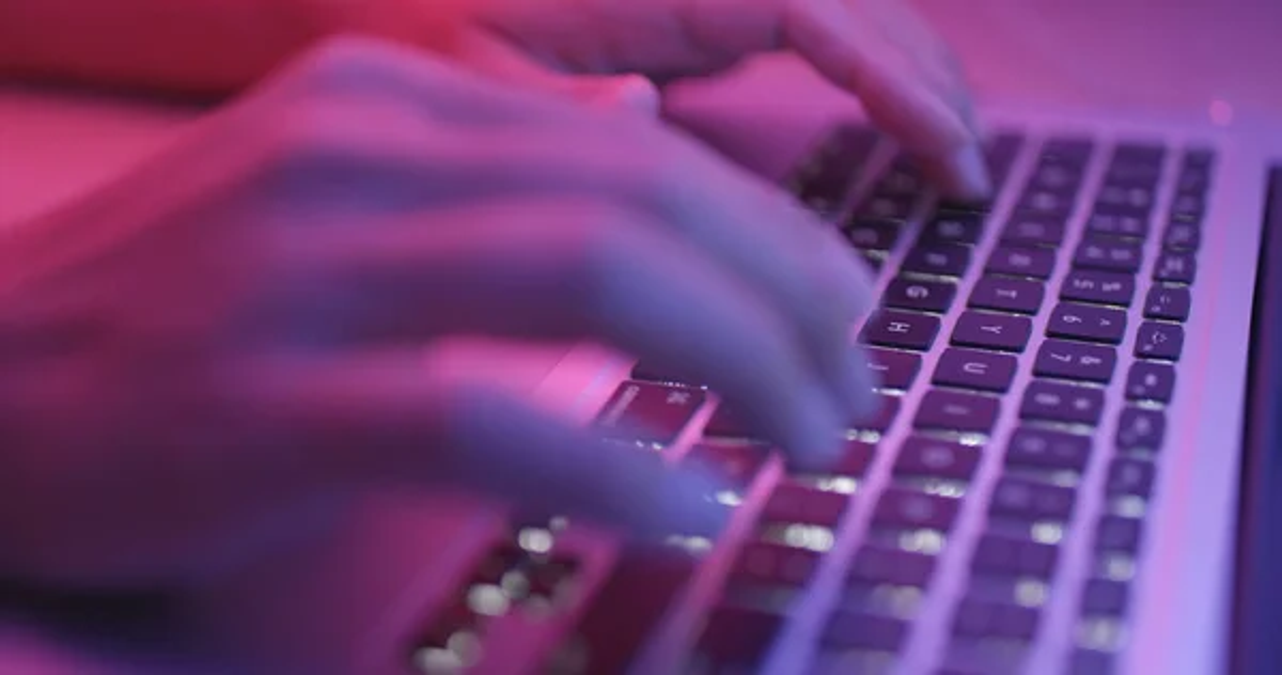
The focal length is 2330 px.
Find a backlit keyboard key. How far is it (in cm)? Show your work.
Location: (648, 413)
Endpoints: (597, 421), (704, 400)
Span in the image = √((704 - 597)² + (421 - 400)²) = 109 px
Real span ≈ 1.6 cm
Depth = focal length · real span / span in the image = 2330 · 1.6 / 109 = 34.2 cm
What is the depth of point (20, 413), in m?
0.291
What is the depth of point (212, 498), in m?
0.280
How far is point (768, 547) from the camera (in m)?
0.313
